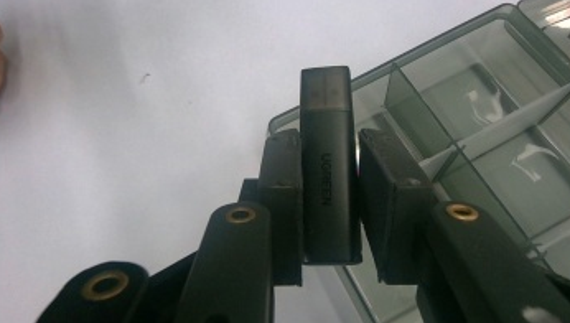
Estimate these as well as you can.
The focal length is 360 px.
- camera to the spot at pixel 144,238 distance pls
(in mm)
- Close to 190mm.
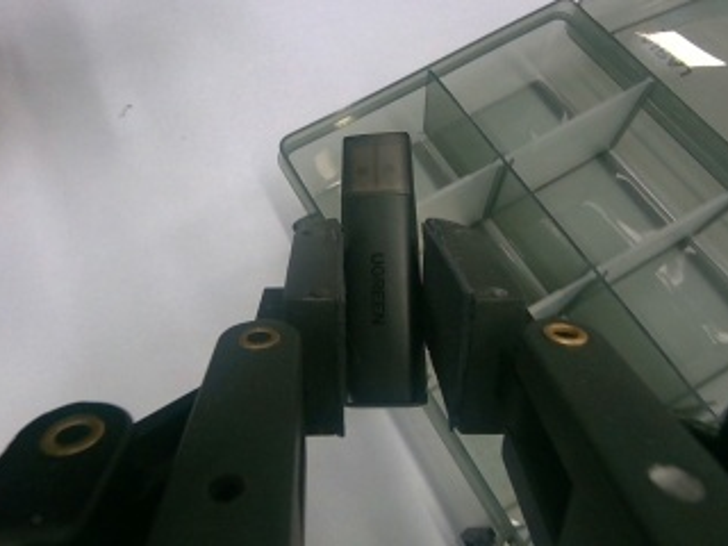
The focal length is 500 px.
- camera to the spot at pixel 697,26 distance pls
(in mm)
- Close to 233mm.
